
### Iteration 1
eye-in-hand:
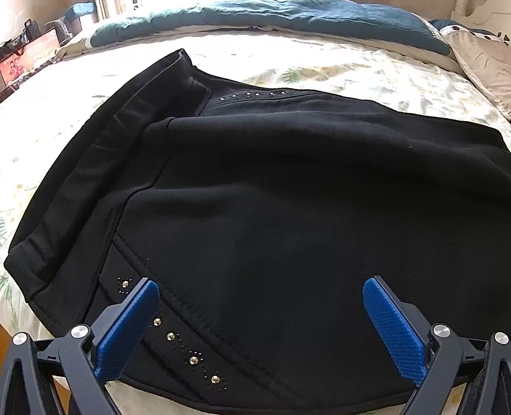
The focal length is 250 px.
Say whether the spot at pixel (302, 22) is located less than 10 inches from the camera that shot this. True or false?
false
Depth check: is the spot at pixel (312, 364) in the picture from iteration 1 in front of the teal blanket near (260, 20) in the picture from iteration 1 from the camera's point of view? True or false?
true

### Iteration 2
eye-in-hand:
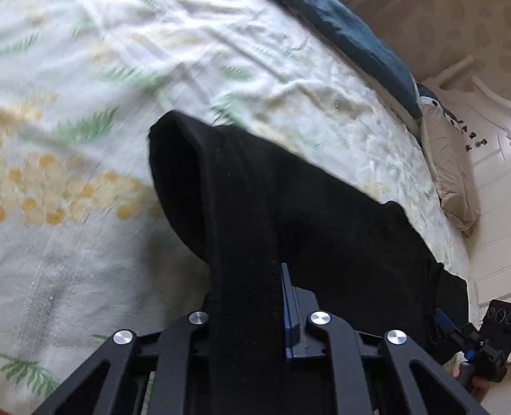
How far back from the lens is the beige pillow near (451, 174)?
25.2 inches
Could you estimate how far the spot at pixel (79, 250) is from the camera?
3.6 inches
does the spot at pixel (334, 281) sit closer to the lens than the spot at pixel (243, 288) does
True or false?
false
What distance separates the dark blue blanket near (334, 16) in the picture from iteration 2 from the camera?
22.3 inches

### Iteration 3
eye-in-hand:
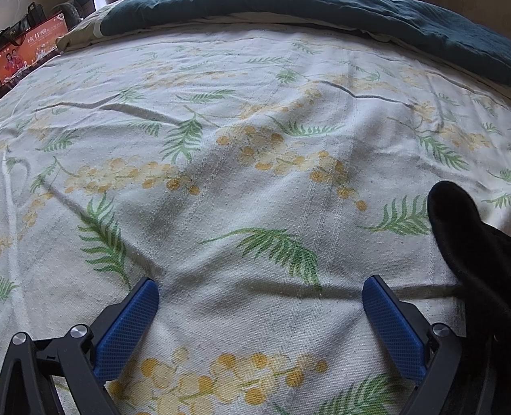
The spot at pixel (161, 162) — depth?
5.8 inches
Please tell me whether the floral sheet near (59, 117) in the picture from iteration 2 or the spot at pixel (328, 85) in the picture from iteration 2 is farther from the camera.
the spot at pixel (328, 85) in the picture from iteration 2
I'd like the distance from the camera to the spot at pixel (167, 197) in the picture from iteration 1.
6.3 inches
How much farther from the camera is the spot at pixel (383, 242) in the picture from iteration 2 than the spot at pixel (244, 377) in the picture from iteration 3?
6.4 inches
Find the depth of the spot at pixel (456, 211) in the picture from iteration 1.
6.5 inches
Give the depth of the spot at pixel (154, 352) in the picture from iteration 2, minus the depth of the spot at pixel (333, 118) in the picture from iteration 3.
-4.3 inches
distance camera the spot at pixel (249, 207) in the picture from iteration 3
5.0 inches
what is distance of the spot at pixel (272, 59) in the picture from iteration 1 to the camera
16.4 inches
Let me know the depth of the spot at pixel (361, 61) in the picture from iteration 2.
24.4 inches
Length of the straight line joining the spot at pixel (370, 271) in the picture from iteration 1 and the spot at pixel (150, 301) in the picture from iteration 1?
4.7 inches
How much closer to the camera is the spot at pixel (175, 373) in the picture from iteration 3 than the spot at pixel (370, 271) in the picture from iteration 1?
2.3 inches
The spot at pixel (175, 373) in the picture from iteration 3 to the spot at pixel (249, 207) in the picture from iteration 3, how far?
3.4 inches
